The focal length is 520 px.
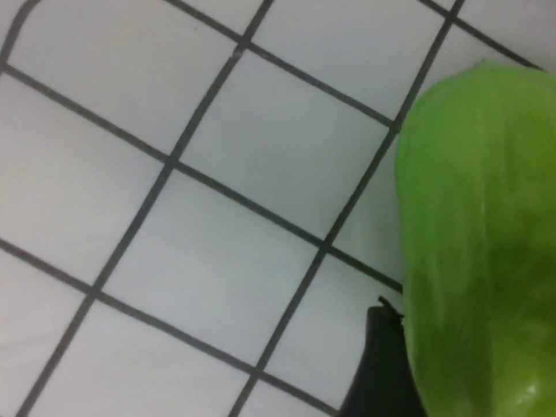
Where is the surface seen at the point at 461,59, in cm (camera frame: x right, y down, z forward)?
(5.1, -4.1, 14.3)

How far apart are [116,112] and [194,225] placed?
3.4cm

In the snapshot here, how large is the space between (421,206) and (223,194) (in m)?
0.051

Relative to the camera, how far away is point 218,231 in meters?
0.136

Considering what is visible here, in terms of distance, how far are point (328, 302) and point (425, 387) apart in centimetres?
3.5

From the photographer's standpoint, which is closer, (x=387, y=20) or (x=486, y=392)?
(x=486, y=392)

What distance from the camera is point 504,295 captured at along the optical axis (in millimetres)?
106

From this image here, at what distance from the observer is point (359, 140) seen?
140 mm

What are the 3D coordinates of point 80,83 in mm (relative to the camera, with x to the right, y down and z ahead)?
(-48, -31, 134)

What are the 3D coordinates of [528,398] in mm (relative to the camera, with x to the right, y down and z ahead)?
(51, 39, 104)

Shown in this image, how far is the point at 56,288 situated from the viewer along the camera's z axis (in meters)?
0.133

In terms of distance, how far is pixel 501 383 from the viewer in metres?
0.105

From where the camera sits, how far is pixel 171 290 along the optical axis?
5.32 inches

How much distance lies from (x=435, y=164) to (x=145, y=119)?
72 mm

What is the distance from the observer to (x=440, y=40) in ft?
0.468

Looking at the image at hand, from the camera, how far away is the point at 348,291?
0.458 ft

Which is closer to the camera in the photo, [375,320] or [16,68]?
[375,320]

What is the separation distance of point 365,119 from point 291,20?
0.032 metres

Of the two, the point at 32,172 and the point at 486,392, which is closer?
the point at 486,392

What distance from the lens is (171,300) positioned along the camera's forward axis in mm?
135

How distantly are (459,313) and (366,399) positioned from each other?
0.041 m
